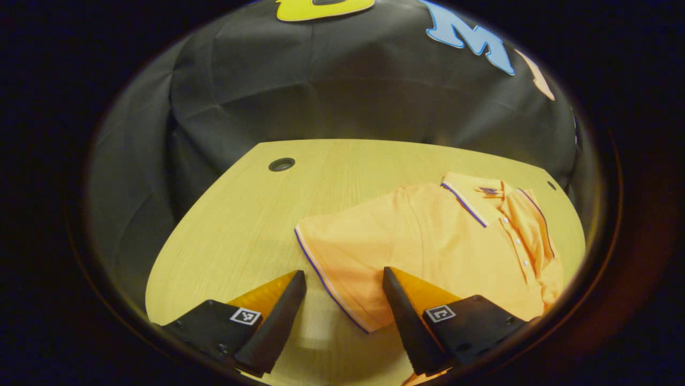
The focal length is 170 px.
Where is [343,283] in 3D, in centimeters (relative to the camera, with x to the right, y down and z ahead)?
(0.1, 9.3, 14.4)

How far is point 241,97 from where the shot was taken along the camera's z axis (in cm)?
34.1

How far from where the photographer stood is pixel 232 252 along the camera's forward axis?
0.169 m

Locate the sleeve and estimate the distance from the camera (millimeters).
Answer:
(332, 257), 169 millimeters

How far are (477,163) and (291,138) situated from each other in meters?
0.510

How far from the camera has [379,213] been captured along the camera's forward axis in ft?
0.729

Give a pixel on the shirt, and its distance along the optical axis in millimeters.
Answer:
(417, 241), 181 millimeters

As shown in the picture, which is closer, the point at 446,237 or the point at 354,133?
the point at 446,237

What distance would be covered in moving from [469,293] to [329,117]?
0.470 meters

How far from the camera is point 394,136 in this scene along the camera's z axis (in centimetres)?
40.9

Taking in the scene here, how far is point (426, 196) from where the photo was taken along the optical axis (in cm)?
23.8

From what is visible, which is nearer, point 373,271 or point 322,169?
point 373,271

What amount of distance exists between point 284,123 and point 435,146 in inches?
16.37

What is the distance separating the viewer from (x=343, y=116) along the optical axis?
0.386m

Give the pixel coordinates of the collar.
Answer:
(476,201)

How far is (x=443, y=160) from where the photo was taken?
0.342 meters

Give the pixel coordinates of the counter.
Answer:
(230, 214)

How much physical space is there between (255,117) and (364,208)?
41.9cm

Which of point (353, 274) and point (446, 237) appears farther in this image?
point (446, 237)

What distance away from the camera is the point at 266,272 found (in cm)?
15.2

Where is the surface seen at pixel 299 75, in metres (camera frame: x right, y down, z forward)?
(-0.105, -0.338, 0.309)
